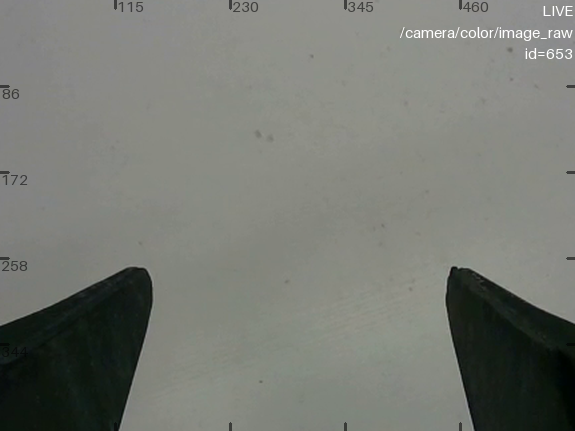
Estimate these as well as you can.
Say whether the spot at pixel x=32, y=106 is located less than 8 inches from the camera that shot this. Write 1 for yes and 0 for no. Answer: 0
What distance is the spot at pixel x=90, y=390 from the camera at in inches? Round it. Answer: 4 inches
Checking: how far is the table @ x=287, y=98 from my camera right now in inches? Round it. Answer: 19 inches
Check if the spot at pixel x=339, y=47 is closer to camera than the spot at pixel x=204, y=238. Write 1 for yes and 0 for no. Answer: 0
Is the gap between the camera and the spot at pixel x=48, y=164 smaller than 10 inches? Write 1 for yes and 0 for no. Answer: 0
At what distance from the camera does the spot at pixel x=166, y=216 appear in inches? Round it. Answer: 17 inches
